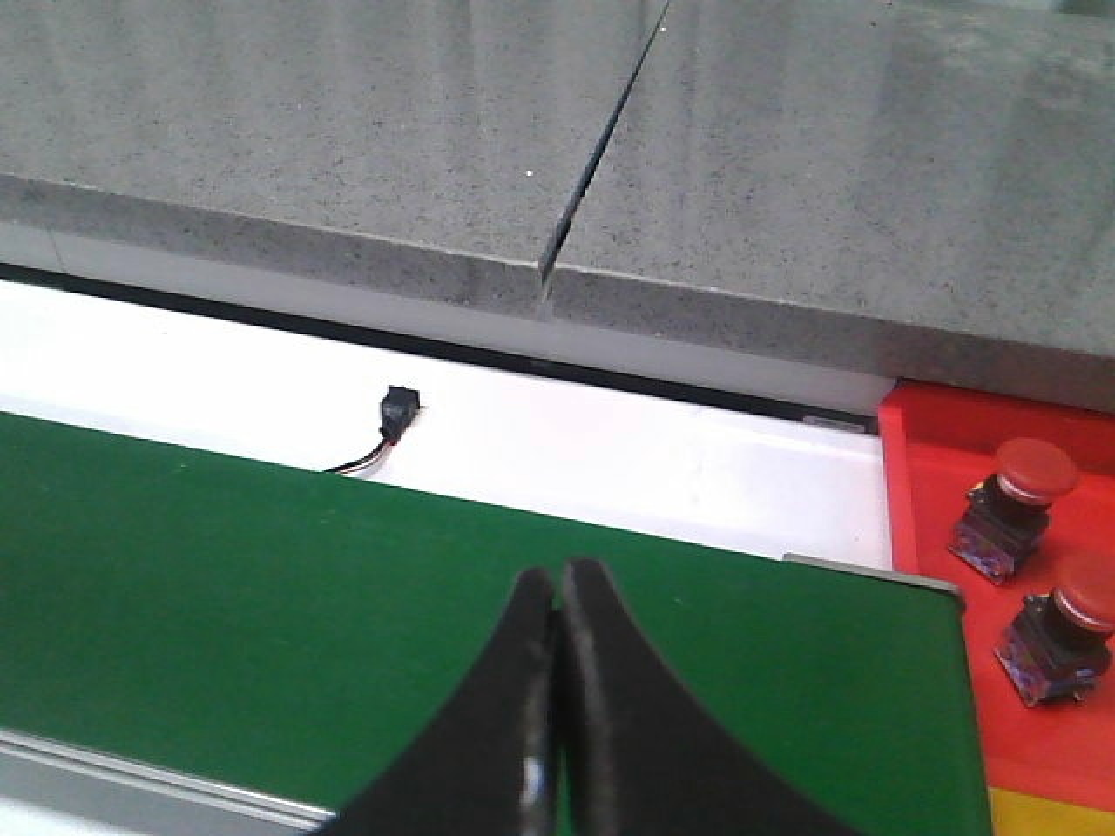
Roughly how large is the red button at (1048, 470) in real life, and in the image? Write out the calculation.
Physical size ~ 3.9 cm
Endpoints: (997, 470), (1077, 470)
Size in the image = 1077 - 997 = 80 px
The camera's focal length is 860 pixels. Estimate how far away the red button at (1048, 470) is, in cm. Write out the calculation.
Depth = focal length * physical size / size in the image = 860 * 3.9 / 80 = 41.9 cm
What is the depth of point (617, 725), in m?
0.07
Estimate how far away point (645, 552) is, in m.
0.38
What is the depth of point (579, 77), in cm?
71.6
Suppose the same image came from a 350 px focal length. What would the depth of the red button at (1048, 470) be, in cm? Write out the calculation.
Depth = focal length * physical size / size in the image = 350 * 3.9 / 80 = 17.1 cm
